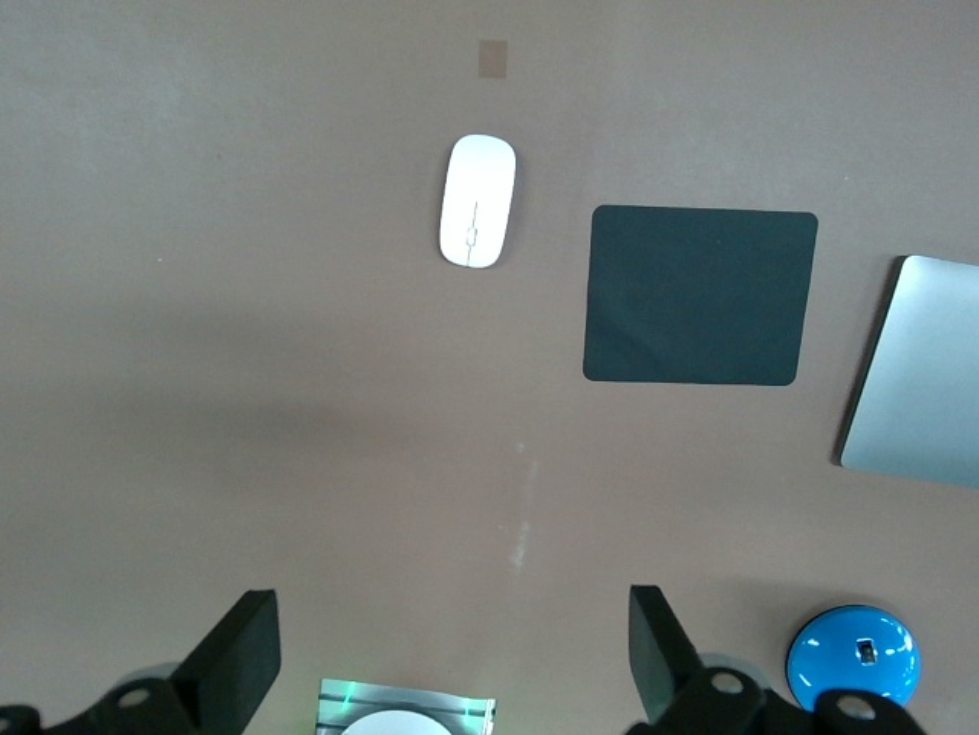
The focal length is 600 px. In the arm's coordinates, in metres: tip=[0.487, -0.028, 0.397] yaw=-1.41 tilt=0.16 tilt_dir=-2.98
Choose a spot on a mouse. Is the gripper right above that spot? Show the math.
Mouse: pixel (481, 175)
Where the gripper would land: (482, 332)
Offset right in the image ≈ 0.002 m
Offset up in the image ≈ 0.139 m
Image right, in the arm's axes = (cos(yaw), sin(yaw)) = (cos(-1.41), sin(-1.41)) = (0.160, -0.987)
Image up, in the arm's axes = (-sin(yaw), cos(yaw)) = (0.987, 0.160)
Move = offset right × image right + offset up × image up = 0.002 × (0.160, -0.987) + 0.139 × (0.987, 0.160) = (0.138, 0.020) m
New position = tip + move = (0.487, -0.028) + (0.138, 0.020) = (0.625, -0.008) m
Length of the move = √(0.138² + 0.020²) = 0.139 m
Lined up (within 0.02 m)? 0.139 ≥ 0.02, so no
